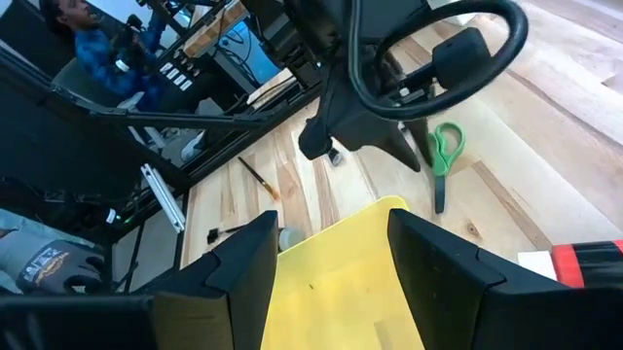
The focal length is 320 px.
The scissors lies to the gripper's right.
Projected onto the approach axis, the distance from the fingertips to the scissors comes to 10.0 inches.
